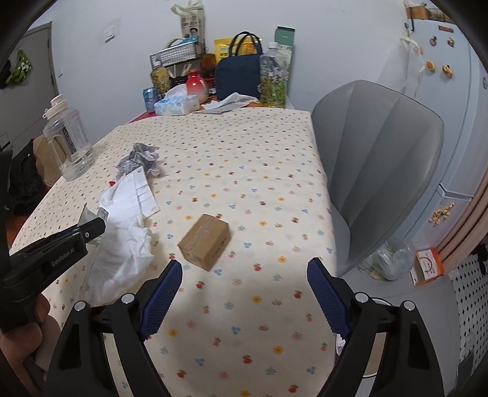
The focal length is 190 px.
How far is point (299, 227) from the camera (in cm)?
20.6
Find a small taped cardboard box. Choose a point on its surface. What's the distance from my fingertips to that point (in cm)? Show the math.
Where the fingertips would meet: pixel (245, 261), depth ~ 12.9 cm
Small taped cardboard box: pixel (204, 243), depth ~ 16.5 cm
Forward = object depth - fingertip depth = 16.5 - 12.9 = 3.6 cm
Right of the fingertips ~ -3.7 cm
Down from the fingertips ~ -0.6 cm
Distance = sqrt(forward**2 + right**2 + down**2) = sqrt(3.6**2 + (-3.7)**2 + (-0.6)**2) = 5.2 cm
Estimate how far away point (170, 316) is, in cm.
14.0
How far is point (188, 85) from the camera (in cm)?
57.1
